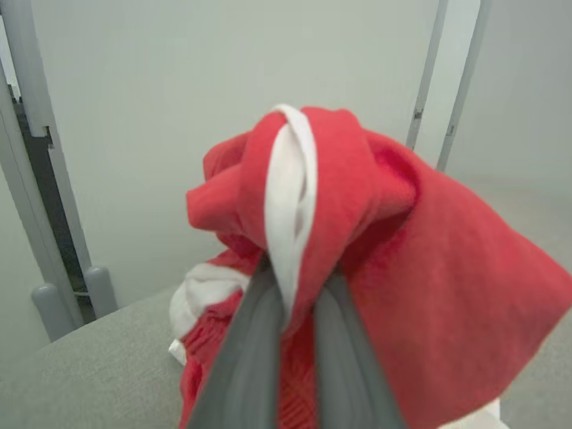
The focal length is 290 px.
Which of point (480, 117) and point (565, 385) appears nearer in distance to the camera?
point (565, 385)

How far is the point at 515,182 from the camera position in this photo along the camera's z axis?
87.5cm

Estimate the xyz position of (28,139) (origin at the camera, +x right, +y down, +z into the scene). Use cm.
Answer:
(-36.7, -10.8, 41.6)

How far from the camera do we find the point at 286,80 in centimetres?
63.9

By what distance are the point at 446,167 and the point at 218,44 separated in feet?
2.997

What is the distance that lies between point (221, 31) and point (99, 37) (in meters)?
0.197

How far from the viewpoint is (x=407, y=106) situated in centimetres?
98.1

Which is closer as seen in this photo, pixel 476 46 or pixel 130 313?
pixel 130 313

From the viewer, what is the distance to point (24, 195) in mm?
436

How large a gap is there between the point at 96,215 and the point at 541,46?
3.789 ft

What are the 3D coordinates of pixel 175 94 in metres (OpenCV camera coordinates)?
(-0.193, -0.210, 0.512)

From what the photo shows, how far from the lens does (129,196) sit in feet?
1.756

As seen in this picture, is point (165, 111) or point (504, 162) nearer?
point (165, 111)

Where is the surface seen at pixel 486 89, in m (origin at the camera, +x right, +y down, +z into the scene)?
(0.640, -0.400, 0.880)

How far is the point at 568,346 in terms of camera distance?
27.6cm

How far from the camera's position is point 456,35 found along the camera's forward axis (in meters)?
0.881

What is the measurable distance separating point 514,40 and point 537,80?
0.138 meters

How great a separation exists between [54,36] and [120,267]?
1.301 ft

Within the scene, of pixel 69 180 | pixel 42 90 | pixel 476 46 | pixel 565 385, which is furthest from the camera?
pixel 476 46

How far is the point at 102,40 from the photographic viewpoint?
1.375 ft

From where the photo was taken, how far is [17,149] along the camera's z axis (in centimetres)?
41.2

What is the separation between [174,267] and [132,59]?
1.359 feet

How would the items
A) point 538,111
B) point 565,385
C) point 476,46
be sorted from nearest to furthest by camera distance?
point 565,385 → point 538,111 → point 476,46
